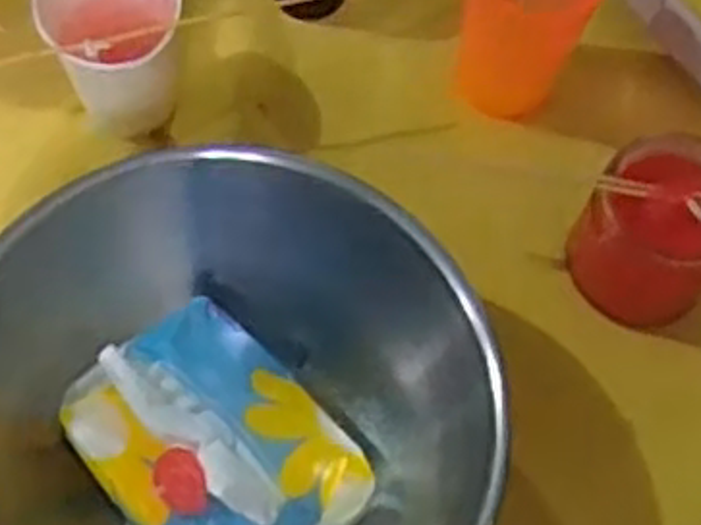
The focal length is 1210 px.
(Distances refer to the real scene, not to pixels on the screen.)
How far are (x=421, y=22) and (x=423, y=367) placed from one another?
0.227 m

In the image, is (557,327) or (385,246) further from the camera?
(557,327)

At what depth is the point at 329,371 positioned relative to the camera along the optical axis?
0.577 meters

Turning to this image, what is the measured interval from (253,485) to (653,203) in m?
0.225

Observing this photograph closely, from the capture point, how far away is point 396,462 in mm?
555

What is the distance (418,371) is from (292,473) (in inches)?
2.93

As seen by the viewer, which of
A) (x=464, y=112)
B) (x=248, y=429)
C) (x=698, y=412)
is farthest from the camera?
(x=464, y=112)

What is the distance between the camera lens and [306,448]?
1.675 feet

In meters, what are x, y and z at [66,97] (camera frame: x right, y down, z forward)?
(-0.151, -0.088, 0.633)

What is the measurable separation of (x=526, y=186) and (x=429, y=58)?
0.095 m

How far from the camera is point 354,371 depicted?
1.866 feet

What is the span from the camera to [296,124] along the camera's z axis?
633 millimetres

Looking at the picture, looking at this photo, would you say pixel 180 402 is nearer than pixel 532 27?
Yes

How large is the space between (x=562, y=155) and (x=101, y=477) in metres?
0.284

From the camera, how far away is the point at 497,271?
604 mm

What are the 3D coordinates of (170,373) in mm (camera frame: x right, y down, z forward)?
(-78, 48, 523)

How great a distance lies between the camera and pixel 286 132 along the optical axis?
0.630 m

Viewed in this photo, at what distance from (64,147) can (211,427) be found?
19.4 centimetres

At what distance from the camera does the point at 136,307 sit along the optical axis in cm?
57.6

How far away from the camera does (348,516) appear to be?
0.521 meters

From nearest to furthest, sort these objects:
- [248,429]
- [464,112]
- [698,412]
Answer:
[248,429] < [698,412] < [464,112]

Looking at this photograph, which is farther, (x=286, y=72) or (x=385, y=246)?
(x=286, y=72)

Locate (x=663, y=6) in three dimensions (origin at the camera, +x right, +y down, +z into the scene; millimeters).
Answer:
(159, -131, 626)
